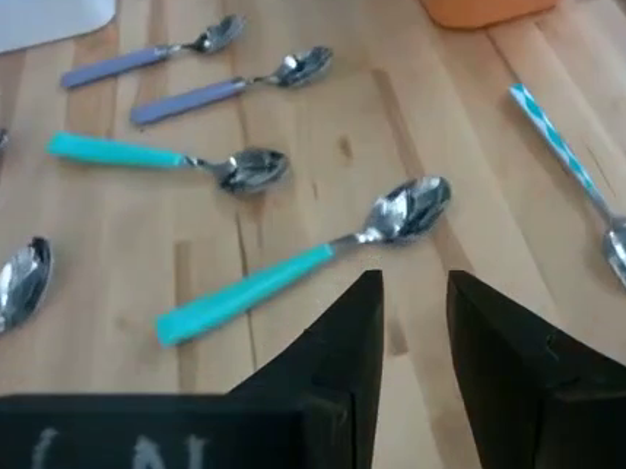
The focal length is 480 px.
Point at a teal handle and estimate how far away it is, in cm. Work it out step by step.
Pixel: (212, 310)
Edges: (158, 334), (334, 255)
Size in the image = √((334 - 158)² + (334 - 255)²) = 193 px
True size ≈ 11.0 cm
Distance = focal length × true size / size in the image = 480 × 11.0 / 193 = 27.4 cm
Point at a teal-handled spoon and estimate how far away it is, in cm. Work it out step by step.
Pixel: (406, 211)
Edges: (165, 345), (450, 188)
Size in the image = √((450 - 165)² + (345 - 188)²) = 325 px
True size ≈ 19.3 cm
Distance = focal length × true size / size in the image = 480 × 19.3 / 325 = 28.5 cm
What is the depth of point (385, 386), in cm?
25.9
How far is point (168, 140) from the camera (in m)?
0.361
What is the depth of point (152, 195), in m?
0.336
